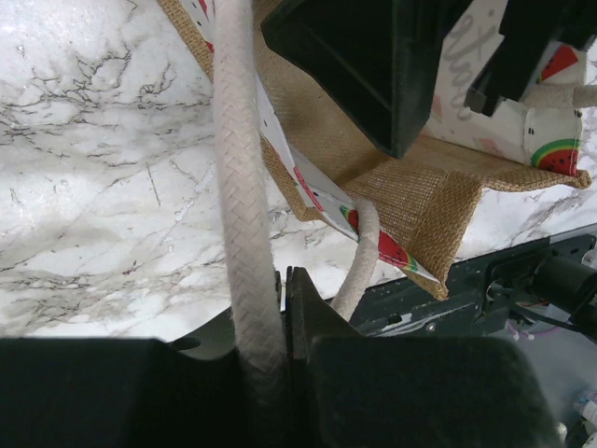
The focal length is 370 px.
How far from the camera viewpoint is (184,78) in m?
0.242

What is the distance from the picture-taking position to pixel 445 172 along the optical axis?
20.4cm

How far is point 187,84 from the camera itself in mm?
244

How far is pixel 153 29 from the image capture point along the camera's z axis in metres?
0.226

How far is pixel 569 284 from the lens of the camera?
1.415ft

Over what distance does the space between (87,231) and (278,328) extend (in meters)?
0.235

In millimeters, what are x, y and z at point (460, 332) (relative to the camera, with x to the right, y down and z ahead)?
(204, 133, 468)

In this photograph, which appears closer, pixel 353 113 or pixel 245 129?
pixel 245 129

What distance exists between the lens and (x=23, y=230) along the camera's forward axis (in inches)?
9.36

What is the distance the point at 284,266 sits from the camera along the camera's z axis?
32.9 centimetres

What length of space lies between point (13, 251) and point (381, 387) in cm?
28.8

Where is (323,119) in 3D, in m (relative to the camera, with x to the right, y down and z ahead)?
(0.017, -0.086, 0.287)

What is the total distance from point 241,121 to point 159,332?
27.7 cm

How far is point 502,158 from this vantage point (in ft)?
0.731

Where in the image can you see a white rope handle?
[244,187]

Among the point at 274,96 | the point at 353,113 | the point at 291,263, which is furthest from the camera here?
the point at 291,263

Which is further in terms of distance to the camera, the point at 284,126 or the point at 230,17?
the point at 284,126
